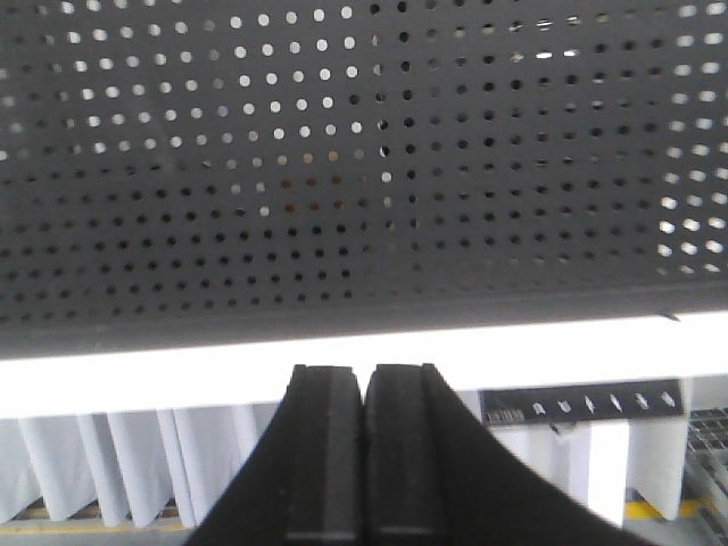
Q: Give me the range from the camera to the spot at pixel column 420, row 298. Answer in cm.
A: 39
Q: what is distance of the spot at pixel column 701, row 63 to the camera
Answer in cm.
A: 33
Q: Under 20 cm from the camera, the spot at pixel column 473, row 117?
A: No.
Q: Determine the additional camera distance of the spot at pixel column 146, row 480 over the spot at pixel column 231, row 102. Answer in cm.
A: 94
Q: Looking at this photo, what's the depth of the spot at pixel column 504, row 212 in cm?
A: 36
